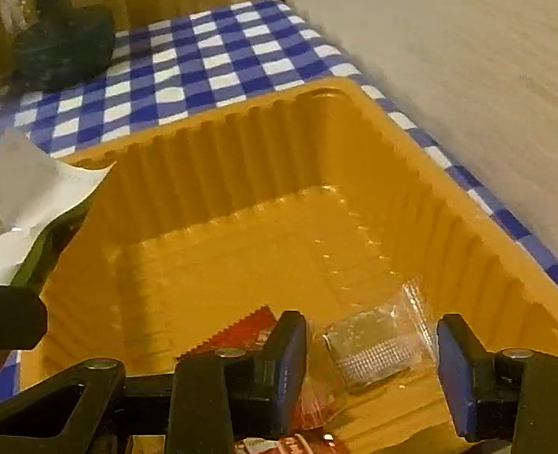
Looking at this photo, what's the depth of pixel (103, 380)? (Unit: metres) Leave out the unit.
0.089
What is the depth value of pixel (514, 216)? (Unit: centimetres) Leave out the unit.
34.1
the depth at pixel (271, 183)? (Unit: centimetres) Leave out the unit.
38.9
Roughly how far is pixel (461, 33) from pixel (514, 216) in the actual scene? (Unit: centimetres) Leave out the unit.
11.8
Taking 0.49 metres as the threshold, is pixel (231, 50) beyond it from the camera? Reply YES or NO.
YES
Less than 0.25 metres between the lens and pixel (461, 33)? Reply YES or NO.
NO
